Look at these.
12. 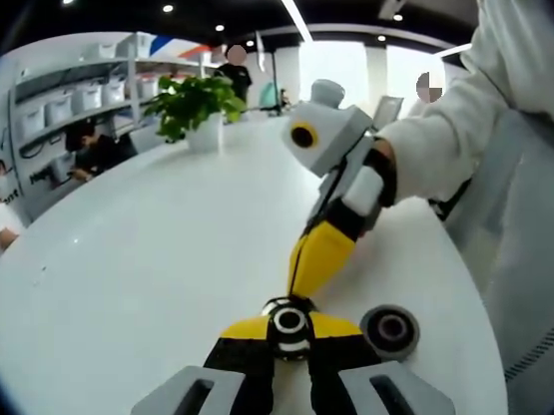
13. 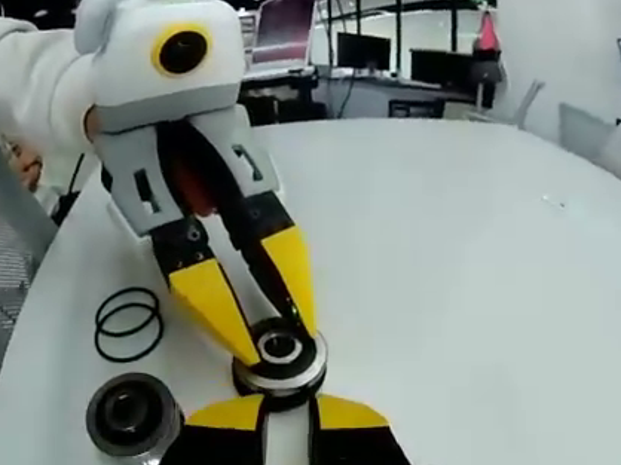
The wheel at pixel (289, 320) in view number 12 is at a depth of 116mm.
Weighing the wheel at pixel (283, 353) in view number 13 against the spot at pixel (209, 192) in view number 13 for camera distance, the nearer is the wheel at pixel (283, 353) in view number 13.
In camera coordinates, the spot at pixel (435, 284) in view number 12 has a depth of 140mm.
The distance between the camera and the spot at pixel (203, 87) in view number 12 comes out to 581mm.
